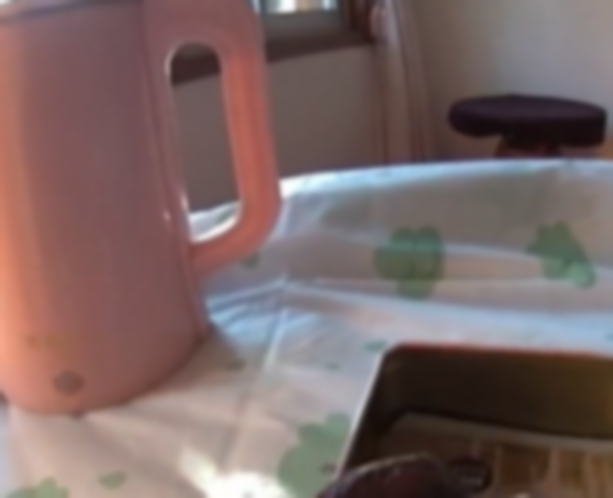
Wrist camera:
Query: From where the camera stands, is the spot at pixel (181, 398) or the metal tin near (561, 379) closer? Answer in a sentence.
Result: Of the spot at pixel (181, 398) and the metal tin near (561, 379), the lower depth value goes to the metal tin near (561, 379).
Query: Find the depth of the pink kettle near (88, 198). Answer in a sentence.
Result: By my estimate, the pink kettle near (88, 198) is 27.1 cm from the camera.
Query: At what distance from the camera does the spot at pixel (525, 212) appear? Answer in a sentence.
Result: The spot at pixel (525, 212) lies at roughly 36.8 cm from the camera.
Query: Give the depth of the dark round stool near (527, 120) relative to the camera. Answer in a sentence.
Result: The dark round stool near (527, 120) is at a depth of 187.8 cm.
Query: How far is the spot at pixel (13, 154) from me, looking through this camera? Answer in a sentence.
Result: The range from the camera to the spot at pixel (13, 154) is 25.0 cm.
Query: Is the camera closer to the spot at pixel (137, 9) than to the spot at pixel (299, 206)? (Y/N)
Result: Y.
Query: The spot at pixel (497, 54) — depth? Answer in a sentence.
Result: The spot at pixel (497, 54) lies at roughly 232.3 cm from the camera.
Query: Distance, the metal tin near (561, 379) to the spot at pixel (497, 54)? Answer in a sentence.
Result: The 3D distance between the metal tin near (561, 379) and the spot at pixel (497, 54) comes to 241.6 cm.
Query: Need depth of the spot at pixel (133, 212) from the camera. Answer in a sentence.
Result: From the lens, the spot at pixel (133, 212) is about 28.9 cm away.
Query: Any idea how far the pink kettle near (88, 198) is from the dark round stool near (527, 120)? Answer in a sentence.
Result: The pink kettle near (88, 198) and the dark round stool near (527, 120) are 187.3 cm apart.
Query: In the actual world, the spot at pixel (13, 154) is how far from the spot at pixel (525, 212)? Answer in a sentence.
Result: The spot at pixel (525, 212) lies at a distance from the spot at pixel (13, 154) of about 31.0 cm.
